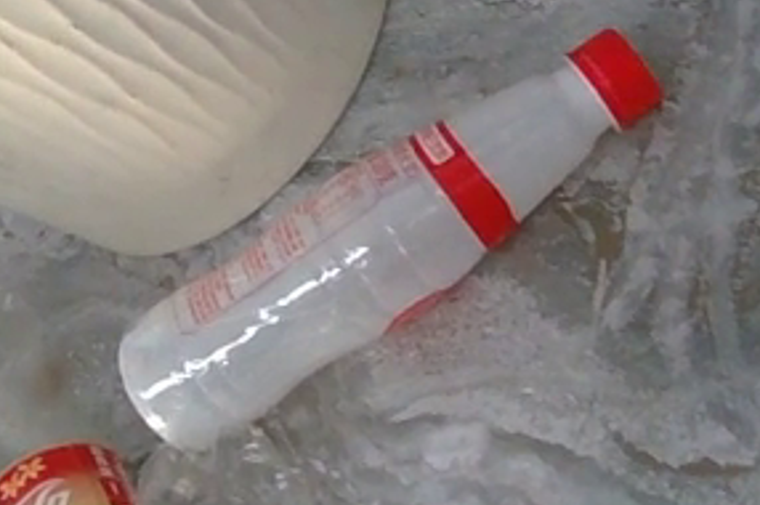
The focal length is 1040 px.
1. Is the long white bottle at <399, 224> more than 2 centimeters in width? Return a boolean.
True
2. Camera directions only: what left/right, up/down and forward/back move takes the red cap at <607, 59> to the long white bottle at <399, 224>? [centimeters] Positive means left and up and forward.
6.5, -5.2, 0.7
